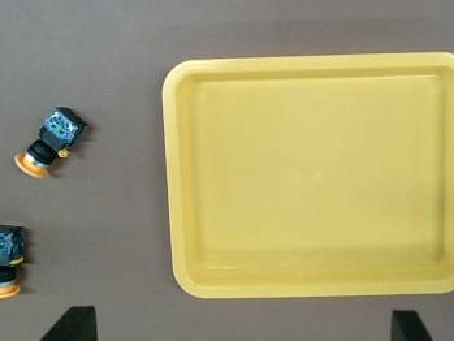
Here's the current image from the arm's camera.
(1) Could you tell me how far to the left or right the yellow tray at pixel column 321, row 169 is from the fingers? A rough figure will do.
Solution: Right: 59 mm
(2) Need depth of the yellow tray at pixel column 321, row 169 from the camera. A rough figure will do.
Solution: 573 mm
